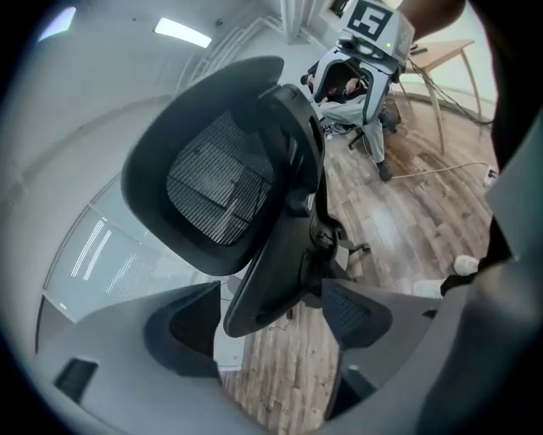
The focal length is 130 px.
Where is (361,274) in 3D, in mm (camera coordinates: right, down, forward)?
(620, 402, 754)

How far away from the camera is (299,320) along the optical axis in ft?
2.928

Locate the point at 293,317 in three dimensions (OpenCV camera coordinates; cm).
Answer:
(17.8, 87.9, 95.7)

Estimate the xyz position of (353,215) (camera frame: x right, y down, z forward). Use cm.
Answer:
(70.9, -2.2, 102.1)

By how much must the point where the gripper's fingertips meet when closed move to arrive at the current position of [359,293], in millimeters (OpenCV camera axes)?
(35, -15, -58)

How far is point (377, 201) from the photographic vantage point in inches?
34.93

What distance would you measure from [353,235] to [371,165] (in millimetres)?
775

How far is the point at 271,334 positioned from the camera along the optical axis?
986 mm

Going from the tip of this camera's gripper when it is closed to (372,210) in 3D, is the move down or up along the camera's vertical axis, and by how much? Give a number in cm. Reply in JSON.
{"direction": "up", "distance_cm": 11.5}

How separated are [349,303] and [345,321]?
0.013 m

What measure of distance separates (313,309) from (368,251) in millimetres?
624

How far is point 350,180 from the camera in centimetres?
121.2

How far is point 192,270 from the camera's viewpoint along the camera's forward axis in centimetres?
126.4

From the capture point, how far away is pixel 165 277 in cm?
103.1

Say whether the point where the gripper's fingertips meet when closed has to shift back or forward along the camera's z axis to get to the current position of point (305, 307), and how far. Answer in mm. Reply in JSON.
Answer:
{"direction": "forward", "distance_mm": 825}

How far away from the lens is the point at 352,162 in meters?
1.297

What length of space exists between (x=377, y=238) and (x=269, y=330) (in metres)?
1.285

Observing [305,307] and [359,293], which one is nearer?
[359,293]

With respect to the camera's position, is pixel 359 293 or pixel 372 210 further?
pixel 372 210

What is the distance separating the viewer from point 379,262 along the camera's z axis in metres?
0.692

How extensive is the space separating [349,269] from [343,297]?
1.004 m

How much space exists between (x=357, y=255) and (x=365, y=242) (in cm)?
11.3

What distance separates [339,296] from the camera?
0.216 feet
